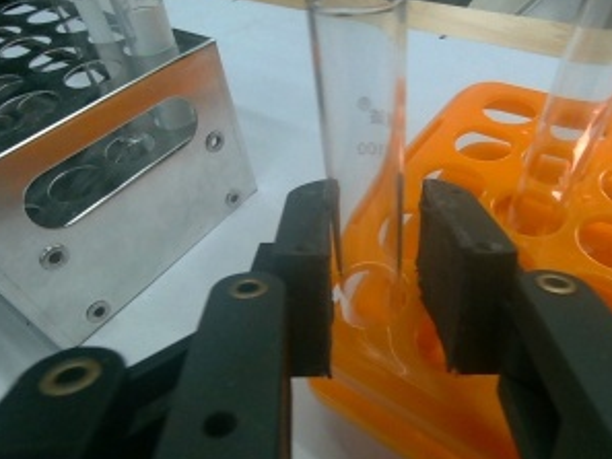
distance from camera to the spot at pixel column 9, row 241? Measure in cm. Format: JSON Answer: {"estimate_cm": 13.6}
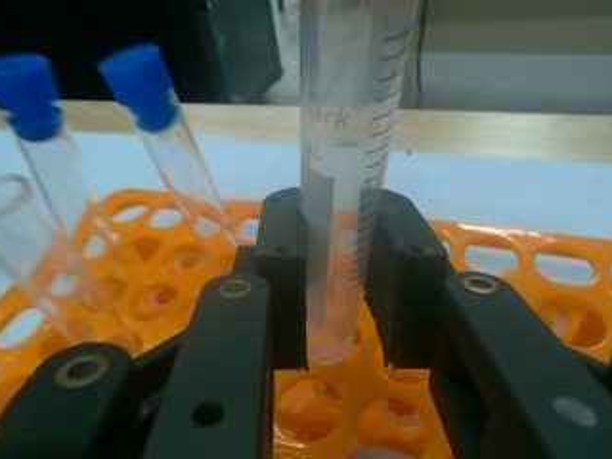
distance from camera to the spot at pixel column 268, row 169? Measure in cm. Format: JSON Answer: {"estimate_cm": 29.7}
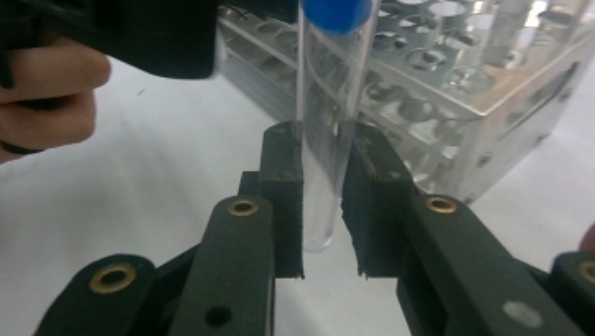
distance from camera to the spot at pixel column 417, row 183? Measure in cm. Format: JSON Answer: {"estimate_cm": 19.1}
